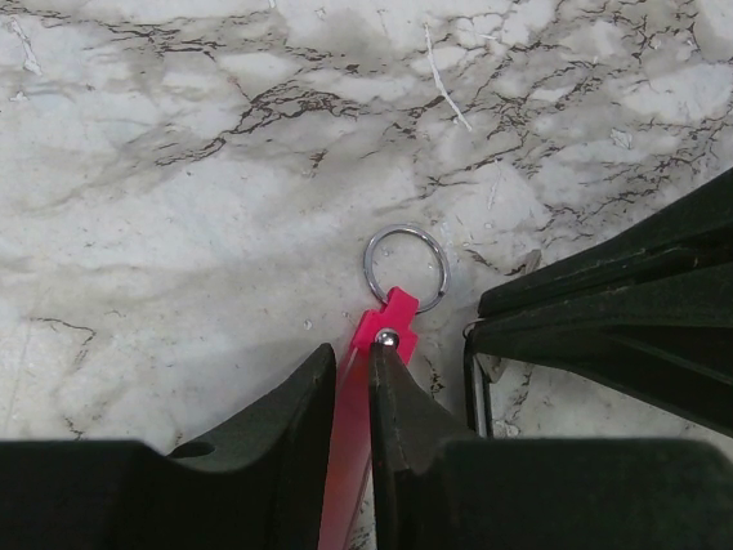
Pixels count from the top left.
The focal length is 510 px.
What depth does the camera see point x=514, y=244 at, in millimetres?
181
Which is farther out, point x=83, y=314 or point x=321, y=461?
point x=83, y=314
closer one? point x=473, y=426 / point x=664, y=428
point x=473, y=426
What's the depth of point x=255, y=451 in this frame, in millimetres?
71
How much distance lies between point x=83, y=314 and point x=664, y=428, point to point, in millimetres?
202
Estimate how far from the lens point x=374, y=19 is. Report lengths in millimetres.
181
